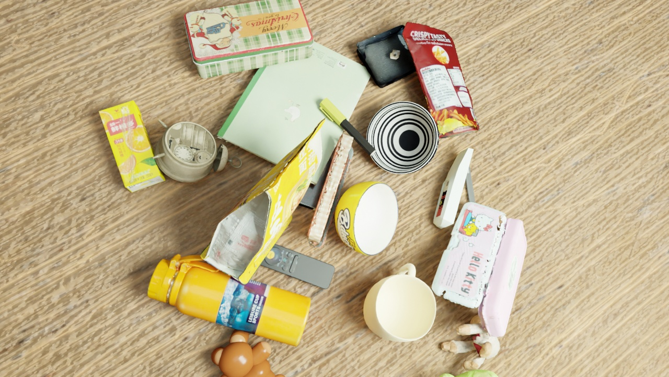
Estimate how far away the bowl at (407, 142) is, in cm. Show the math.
Endpoints: (366, 137), (438, 137)
True span: about 12.4 cm
Span in pixels = 438 - 366 = 72 px
Focal length: about 480 px
Distance from the camera = focal length * true span / span in pixels = 480 * 12.4 / 72 = 82.7 cm
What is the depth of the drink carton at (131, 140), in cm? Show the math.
Endpoints: (117, 105), (146, 187)
True span: about 13.9 cm
Span in pixels = sqrt((146 - 117)^2 + (187 - 105)^2) = 87 px
Distance from the camera = focal length * true span / span in pixels = 480 * 13.9 / 87 = 76.7 cm
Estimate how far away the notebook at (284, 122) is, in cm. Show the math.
Endpoints: (324, 46), (267, 161)
True span: about 22.0 cm
Span in pixels = sqrt((324 - 267)^2 + (161 - 46)^2) = 128 px
Distance from the camera = focal length * true span / span in pixels = 480 * 22.0 / 128 = 82.5 cm
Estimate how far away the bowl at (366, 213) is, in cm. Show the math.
Endpoints: (367, 181), (367, 255)
True span: about 11.9 cm
Span in pixels = 255 - 181 = 74 px
Distance from the camera = focal length * true span / span in pixels = 480 * 11.9 / 74 = 77.2 cm
